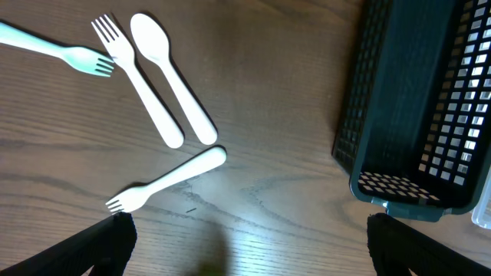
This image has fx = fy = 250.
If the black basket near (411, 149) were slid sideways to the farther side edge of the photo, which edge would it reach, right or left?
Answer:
left
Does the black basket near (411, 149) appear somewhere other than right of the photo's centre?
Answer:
no
